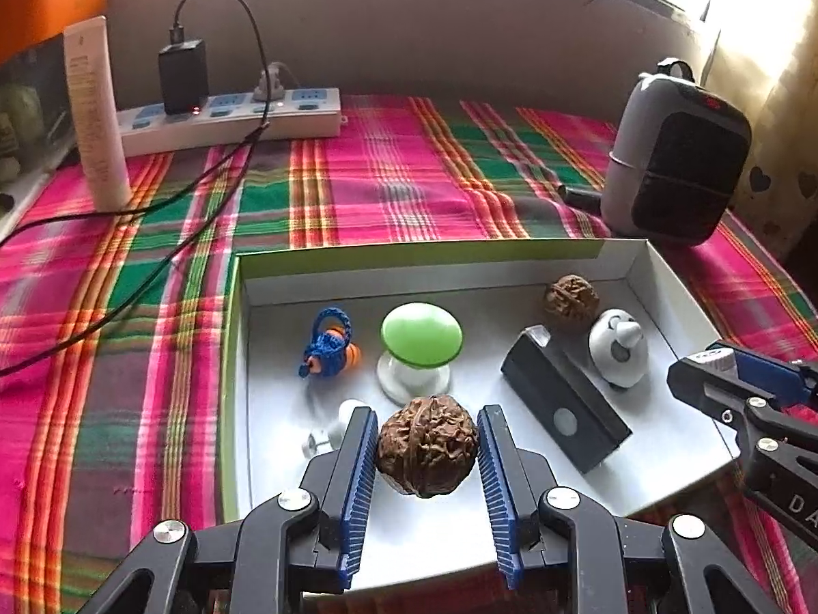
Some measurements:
Tell me: the white tray at (674, 449) or the walnut at (427, 446), which is nearer the camera?
=> The walnut.
How wide does the walnut at (427, 446) measure? Round it.
=> 3 centimeters.
